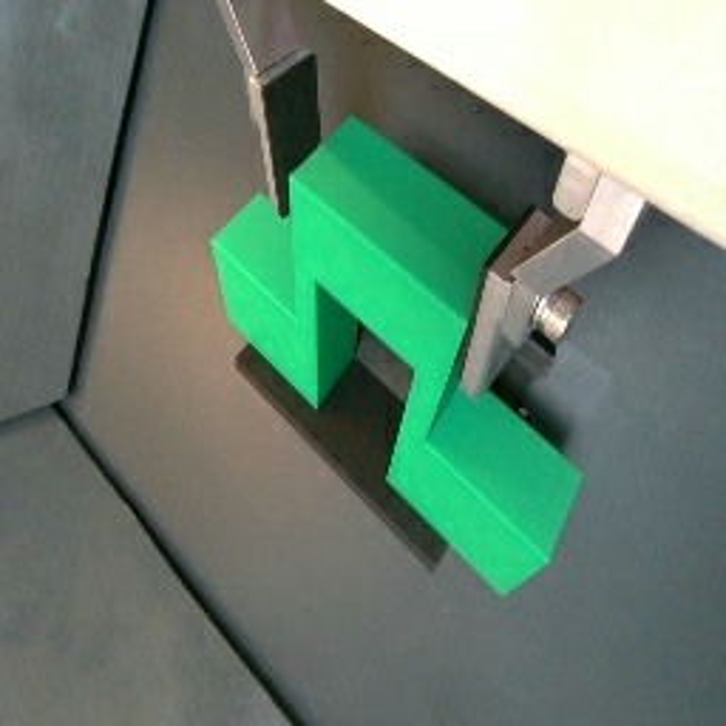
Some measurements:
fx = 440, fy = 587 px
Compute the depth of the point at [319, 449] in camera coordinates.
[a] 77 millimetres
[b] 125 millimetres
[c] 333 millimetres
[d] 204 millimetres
d
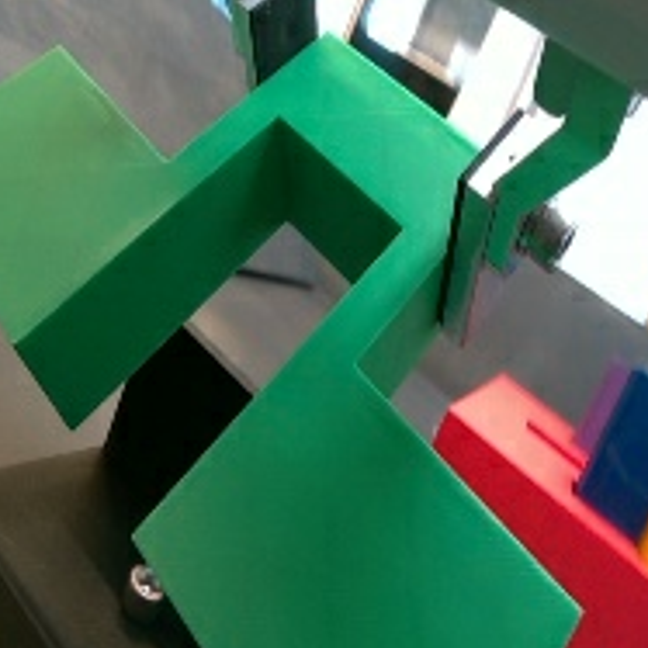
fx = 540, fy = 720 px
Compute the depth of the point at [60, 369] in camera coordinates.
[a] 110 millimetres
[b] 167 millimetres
b
